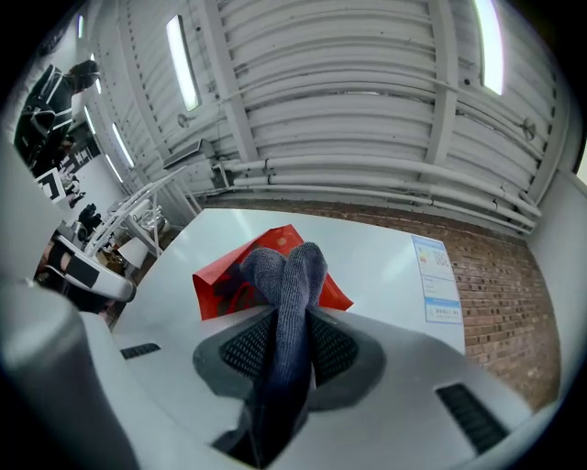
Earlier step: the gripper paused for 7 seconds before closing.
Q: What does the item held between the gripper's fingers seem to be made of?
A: It seems to be made of soft, ribbed knitted fabric.
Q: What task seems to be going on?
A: Picking up or moving a fabric item
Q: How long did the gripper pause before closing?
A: The gripper paused for 7 seconds before closing.
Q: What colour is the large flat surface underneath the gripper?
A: White
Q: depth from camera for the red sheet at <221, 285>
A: 13.1 centimeters.
